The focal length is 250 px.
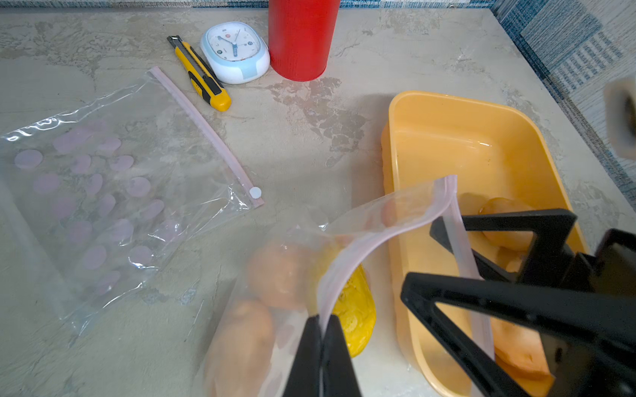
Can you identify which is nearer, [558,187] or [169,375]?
[169,375]

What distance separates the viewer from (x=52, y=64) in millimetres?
371

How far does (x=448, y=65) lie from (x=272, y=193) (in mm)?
463

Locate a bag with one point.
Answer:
[278,278]

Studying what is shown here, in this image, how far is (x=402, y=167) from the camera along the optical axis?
15.62 inches

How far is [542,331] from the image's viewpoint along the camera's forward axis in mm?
85

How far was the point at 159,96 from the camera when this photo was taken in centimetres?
37.9

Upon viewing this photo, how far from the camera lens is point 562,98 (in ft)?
1.869

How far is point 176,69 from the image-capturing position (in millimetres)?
403

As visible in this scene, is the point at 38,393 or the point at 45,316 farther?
the point at 45,316

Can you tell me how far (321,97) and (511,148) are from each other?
0.327 metres

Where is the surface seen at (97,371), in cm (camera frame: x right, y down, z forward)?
(-21.5, 15.8, 25.5)

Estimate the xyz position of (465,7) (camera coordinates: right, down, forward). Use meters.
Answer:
(0.380, -0.460, 0.620)

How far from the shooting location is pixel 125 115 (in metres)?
0.358

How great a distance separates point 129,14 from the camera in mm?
432

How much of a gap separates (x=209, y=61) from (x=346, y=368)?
0.436 meters

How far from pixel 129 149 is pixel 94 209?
0.083 meters

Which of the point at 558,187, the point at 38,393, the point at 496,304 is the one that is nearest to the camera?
the point at 496,304
